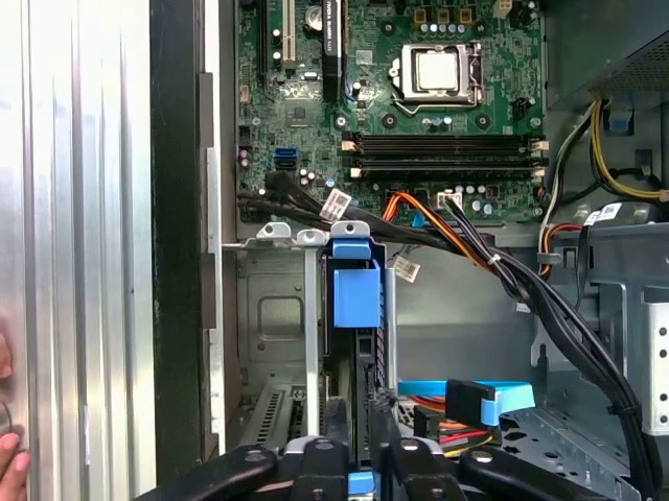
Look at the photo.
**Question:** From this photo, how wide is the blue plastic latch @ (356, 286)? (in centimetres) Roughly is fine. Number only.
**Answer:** 2

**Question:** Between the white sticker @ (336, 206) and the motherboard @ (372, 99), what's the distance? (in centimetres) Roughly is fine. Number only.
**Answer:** 12

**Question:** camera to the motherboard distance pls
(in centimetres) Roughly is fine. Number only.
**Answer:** 33

